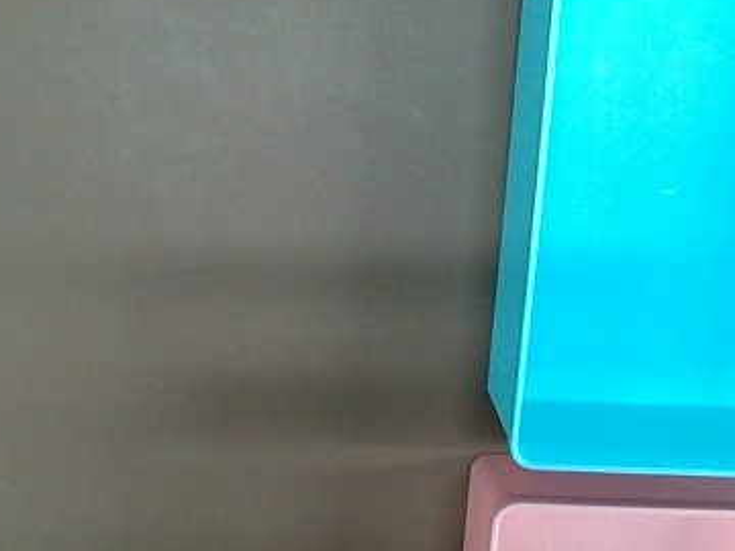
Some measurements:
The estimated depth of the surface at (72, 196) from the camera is 519 mm.
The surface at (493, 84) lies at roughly 533 mm from the camera.
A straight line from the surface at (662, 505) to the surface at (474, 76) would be 294 mm long.
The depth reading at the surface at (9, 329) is 529 mm.
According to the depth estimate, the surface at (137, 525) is 560 mm from the camera.
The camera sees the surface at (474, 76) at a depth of 531 mm.
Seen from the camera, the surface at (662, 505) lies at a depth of 489 mm.
